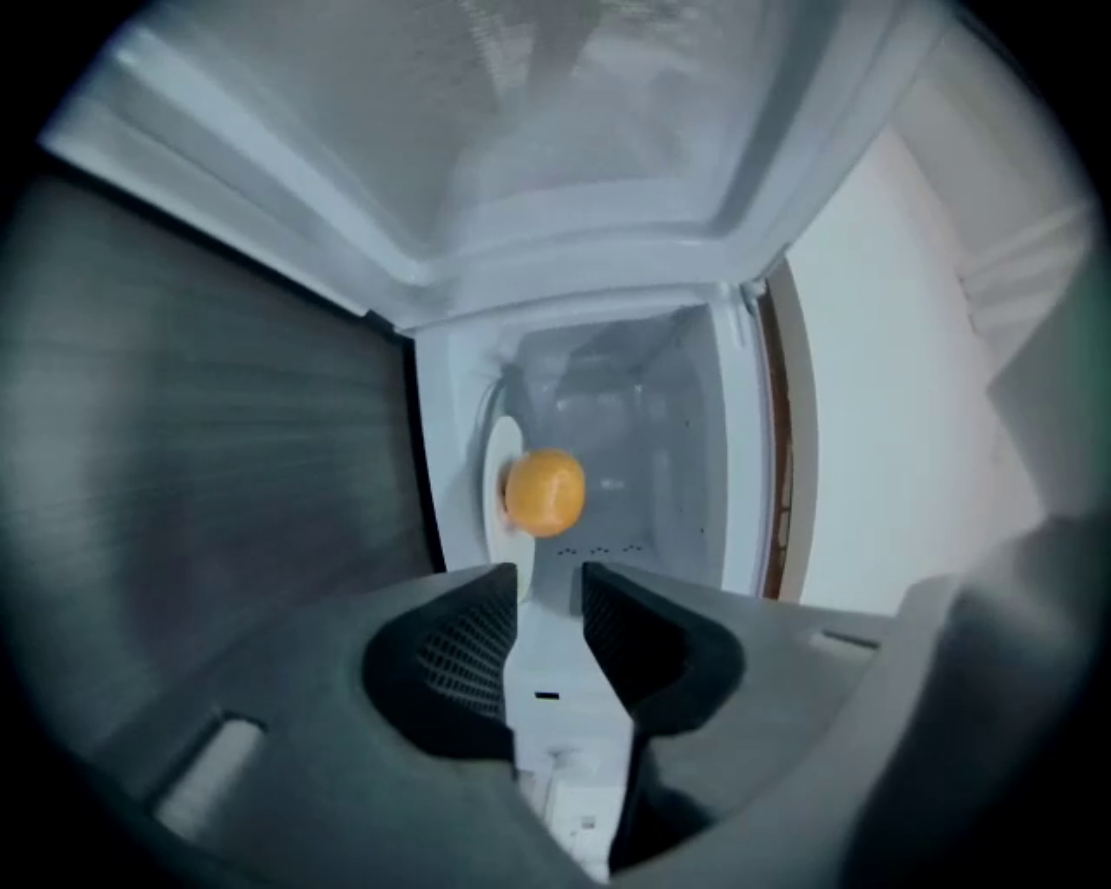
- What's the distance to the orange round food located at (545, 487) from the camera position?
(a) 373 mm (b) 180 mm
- b
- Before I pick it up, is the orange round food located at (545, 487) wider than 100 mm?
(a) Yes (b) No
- b
